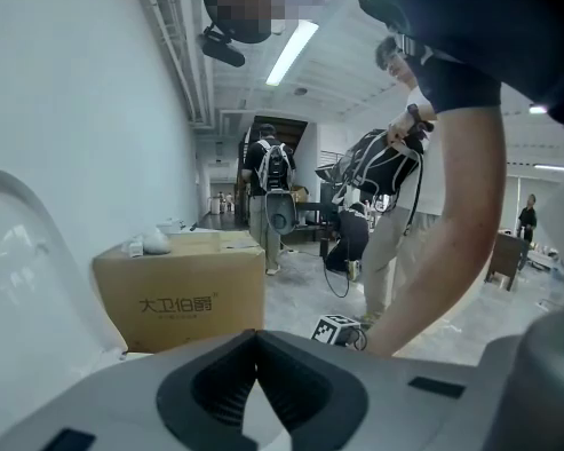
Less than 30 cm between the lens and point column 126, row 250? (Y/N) N
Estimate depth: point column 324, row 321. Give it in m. approximately 0.349 m
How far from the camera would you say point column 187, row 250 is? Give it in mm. approximately 671 mm
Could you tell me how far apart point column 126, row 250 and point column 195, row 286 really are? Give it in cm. approximately 37.4 cm
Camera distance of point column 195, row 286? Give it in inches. approximately 25.8 in
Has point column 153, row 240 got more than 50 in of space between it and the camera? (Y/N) N
